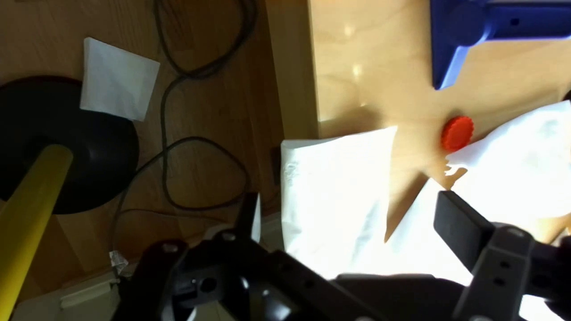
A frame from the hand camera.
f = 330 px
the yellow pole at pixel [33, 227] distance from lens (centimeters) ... 48.9
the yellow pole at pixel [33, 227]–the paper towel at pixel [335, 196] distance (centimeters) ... 48.7
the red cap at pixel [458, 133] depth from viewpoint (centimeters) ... 27.8
